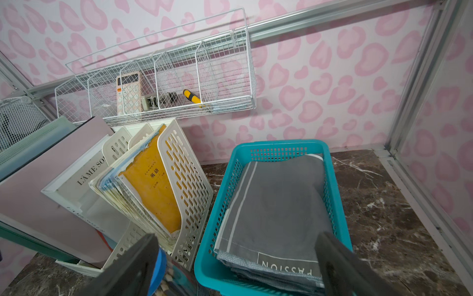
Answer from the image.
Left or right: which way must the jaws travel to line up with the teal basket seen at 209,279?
left

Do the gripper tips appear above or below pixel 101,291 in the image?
The gripper tips appear above pixel 101,291 in the image.

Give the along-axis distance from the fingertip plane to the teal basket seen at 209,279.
The teal basket seen at 209,279: 3.9 inches.

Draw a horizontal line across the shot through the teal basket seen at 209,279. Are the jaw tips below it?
No.

